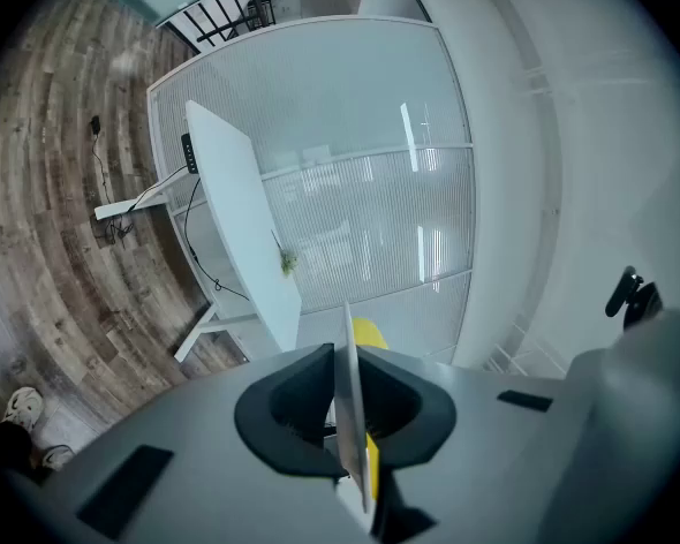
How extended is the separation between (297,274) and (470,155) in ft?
5.387

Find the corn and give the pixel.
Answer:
(369,334)

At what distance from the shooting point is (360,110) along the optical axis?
2.719 feet

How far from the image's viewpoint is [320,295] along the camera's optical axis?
1.383m

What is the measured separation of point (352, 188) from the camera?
1050 millimetres

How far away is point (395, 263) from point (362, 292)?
1.170 feet

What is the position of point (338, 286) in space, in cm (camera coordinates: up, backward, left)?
(-11.4, -136.2, 1.4)

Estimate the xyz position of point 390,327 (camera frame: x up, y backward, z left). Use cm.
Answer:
(-55.2, -163.7, -49.0)

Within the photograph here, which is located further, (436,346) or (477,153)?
(436,346)

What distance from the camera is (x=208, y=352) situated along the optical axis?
112.1cm

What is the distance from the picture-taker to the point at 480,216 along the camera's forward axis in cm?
119.9

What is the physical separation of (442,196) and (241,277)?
54.21 inches

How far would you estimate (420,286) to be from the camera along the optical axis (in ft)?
4.767

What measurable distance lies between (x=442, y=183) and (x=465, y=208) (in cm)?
31.3

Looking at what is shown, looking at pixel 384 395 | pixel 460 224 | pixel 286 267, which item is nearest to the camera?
pixel 384 395

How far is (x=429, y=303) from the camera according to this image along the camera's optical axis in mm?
1564

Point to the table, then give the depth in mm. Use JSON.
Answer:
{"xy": [235, 208], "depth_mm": 597}

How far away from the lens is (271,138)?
0.858 meters

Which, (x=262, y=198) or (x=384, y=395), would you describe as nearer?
(x=384, y=395)
